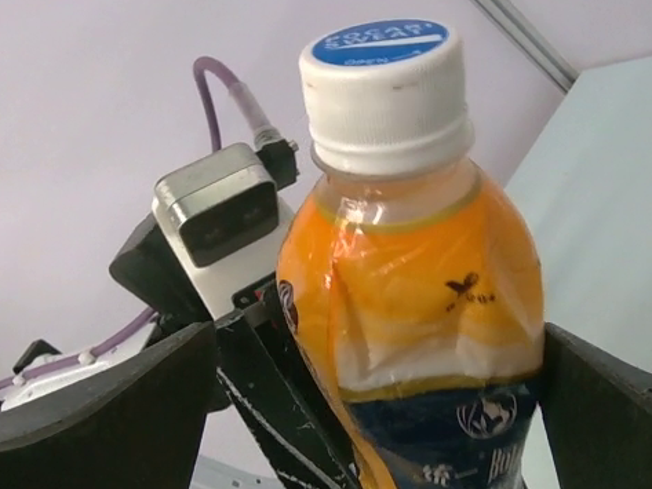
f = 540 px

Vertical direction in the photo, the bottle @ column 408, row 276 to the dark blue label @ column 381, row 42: up.
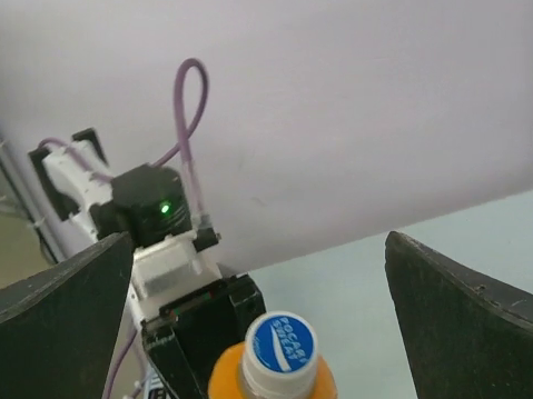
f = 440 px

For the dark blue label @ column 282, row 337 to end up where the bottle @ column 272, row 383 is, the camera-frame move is 0.4 cm left, 1.6 cm down and 0.8 cm back.
